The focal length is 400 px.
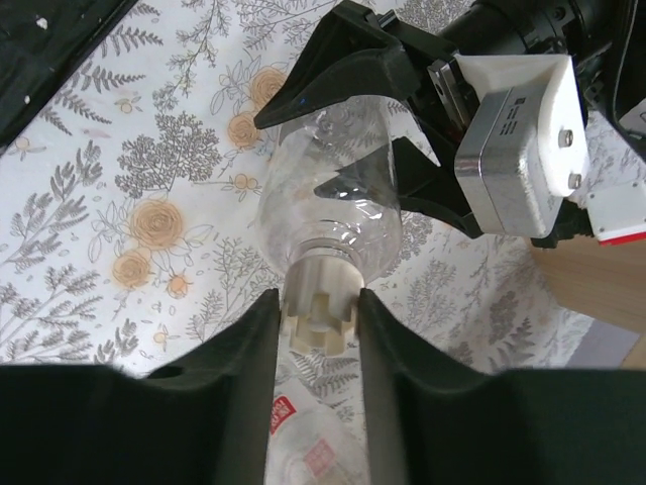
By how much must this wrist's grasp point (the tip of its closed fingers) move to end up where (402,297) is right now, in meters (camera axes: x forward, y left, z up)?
(0.293, -0.089, -0.037)

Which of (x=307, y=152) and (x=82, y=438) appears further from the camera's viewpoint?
(x=307, y=152)

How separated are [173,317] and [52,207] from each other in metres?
0.12

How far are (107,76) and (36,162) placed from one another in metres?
0.08

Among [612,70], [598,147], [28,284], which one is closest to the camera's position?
[612,70]

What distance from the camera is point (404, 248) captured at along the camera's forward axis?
1.410 ft

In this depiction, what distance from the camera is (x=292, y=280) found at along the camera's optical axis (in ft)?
0.47

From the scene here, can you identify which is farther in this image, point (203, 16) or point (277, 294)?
point (203, 16)

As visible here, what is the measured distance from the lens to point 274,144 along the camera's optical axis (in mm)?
347

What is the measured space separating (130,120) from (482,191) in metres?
0.27

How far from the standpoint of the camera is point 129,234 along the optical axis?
31.3 centimetres

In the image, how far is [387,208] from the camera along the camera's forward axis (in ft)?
0.56

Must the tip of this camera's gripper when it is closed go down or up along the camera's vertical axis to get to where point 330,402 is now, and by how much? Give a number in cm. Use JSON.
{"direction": "down", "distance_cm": 15.0}

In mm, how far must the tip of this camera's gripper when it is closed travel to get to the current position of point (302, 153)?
77

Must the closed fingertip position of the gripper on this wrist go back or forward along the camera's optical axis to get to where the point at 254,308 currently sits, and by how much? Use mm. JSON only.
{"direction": "back", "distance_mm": 29}

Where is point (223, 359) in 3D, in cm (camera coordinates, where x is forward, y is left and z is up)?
(8.2, 2.1, -2.3)

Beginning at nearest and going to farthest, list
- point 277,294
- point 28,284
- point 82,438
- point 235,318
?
point 82,438, point 277,294, point 28,284, point 235,318

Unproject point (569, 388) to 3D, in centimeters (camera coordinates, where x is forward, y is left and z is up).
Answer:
(3.3, -2.1, -1.2)

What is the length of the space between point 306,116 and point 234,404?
178mm

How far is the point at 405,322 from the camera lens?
452 millimetres

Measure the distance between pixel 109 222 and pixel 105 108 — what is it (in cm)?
8.5

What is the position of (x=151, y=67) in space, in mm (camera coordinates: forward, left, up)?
(297, 129, 135)

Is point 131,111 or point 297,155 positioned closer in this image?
point 297,155

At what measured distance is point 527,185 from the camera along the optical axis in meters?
0.12

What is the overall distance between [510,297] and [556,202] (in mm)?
424

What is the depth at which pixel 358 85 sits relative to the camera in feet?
0.56

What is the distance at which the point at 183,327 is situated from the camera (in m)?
0.35
